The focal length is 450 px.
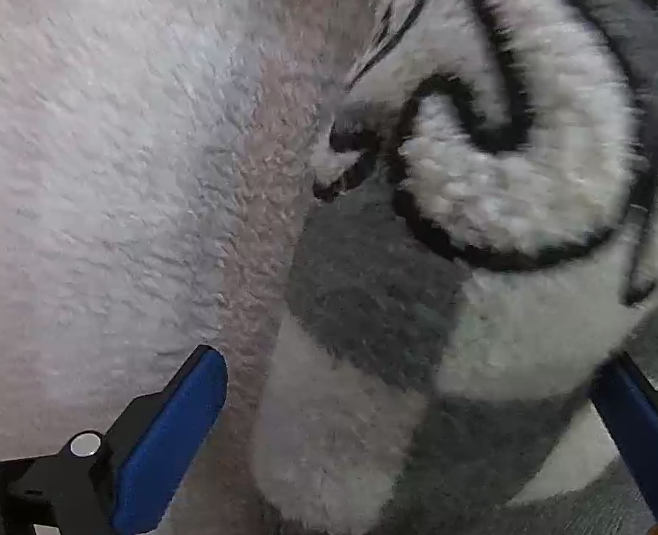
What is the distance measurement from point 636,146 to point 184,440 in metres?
0.109

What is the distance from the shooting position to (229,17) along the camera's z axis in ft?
0.352

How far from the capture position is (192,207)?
0.384 feet

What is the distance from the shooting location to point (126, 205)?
0.112 m

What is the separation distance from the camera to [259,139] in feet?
0.389

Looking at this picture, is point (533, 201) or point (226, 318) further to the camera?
point (226, 318)

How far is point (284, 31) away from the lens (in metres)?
0.113

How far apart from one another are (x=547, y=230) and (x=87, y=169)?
110 millimetres

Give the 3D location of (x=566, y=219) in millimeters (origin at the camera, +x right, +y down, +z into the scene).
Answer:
(41, -8, 70)

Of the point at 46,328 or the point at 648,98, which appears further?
the point at 46,328

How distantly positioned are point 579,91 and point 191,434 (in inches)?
4.17

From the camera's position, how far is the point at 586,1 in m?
0.055

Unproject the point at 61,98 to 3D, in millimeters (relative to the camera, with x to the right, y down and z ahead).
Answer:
(-73, -41, 98)

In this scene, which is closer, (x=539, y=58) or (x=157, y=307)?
(x=539, y=58)

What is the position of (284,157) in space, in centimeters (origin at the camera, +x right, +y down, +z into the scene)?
(-1.3, -3.0, 12.2)

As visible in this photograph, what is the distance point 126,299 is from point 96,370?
2.5cm

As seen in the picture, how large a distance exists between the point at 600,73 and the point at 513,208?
0.028 metres

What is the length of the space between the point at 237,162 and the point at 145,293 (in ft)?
0.147

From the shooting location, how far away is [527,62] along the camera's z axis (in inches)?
2.48

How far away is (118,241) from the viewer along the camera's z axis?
0.113 meters

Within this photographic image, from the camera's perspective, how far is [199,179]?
4.56 inches
